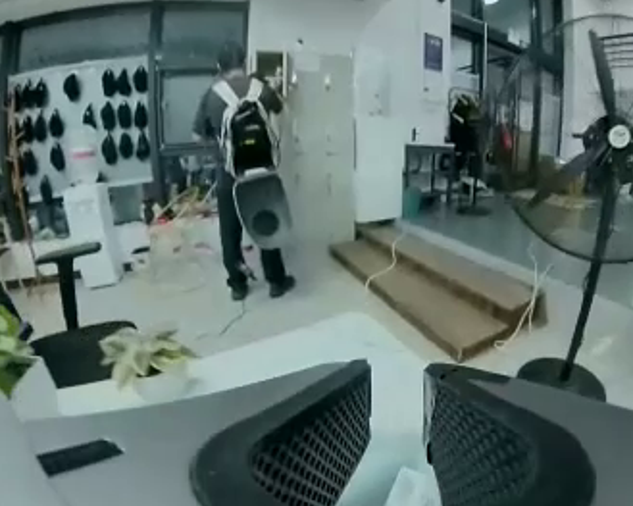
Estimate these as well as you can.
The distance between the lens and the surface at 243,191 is 173 centimeters.
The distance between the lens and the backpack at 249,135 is 164 centimeters.
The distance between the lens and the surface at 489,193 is 387 centimeters.
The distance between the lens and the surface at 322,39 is 253 centimeters.
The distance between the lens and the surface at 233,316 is 197 centimeters.
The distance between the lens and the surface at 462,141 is 312 centimeters.
